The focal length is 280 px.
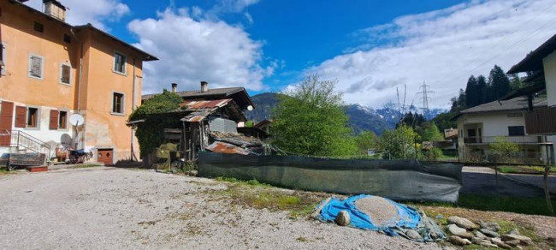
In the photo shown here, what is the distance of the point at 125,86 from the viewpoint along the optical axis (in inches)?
976

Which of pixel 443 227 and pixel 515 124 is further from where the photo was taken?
pixel 515 124

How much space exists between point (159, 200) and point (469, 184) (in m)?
15.2

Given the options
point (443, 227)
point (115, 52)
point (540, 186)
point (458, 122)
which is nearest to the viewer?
point (443, 227)

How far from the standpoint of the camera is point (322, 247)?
17.9 ft

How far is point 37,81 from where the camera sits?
19297mm

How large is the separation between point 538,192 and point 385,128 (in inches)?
811

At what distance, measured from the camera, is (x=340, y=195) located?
415 inches

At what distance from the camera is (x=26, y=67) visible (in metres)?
18.7

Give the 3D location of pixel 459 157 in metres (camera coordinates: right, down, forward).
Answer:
(28.89, 5.10, 44.00)

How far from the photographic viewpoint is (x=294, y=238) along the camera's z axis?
595cm

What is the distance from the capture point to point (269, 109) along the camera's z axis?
24.4 meters

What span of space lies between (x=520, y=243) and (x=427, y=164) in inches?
161

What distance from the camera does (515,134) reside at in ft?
120

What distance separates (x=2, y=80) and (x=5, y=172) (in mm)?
6487

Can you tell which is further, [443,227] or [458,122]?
[458,122]

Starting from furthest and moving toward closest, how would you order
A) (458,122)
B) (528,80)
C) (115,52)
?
(458,122)
(115,52)
(528,80)

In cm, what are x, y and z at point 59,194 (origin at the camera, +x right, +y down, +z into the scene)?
(-763, 243, 966)

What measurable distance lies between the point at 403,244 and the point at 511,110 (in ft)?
140

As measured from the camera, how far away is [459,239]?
5.74m

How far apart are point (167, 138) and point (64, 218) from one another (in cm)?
1127

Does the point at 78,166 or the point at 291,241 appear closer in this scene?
the point at 291,241

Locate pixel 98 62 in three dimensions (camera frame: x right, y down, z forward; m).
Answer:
(-14.51, -5.02, 22.42)
